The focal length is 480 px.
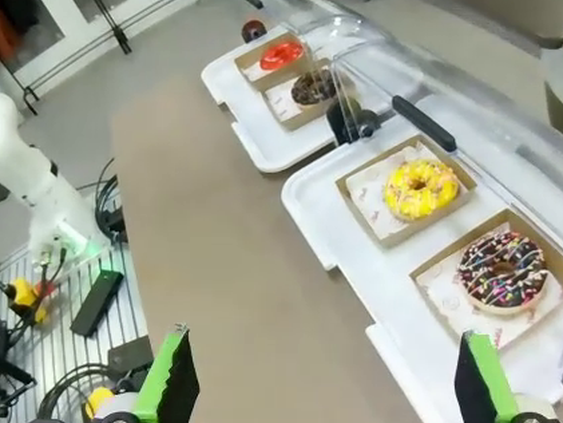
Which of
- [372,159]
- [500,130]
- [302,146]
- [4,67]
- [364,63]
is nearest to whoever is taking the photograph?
[500,130]

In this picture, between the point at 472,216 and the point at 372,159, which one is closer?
the point at 472,216

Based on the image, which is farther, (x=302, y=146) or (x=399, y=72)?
(x=302, y=146)

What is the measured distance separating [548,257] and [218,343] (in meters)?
0.404

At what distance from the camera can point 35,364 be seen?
0.889m

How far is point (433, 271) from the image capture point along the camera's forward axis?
0.529m

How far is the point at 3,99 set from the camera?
2.838 ft

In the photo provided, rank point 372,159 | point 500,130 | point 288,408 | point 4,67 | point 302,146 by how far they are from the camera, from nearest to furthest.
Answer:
1. point 500,130
2. point 288,408
3. point 372,159
4. point 302,146
5. point 4,67

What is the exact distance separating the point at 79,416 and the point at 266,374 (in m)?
0.444

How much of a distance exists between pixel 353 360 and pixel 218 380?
167 mm

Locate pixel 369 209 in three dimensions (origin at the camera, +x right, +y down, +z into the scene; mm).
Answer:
(117, -3, 634)

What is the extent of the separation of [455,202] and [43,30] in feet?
14.445

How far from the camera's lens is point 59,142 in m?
3.306

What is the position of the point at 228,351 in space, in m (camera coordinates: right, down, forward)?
(-0.067, 0.173, 0.580)

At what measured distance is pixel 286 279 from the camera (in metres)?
0.620

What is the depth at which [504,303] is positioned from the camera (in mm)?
447

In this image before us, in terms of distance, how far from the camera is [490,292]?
0.457 m

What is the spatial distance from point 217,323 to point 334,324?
16.0 centimetres

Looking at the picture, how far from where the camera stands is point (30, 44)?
388.8 cm

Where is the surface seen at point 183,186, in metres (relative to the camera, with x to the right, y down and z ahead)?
(-0.170, -0.043, 0.830)

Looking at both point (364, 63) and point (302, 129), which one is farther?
point (302, 129)

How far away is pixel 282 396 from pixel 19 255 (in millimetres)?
974

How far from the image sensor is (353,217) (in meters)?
0.634
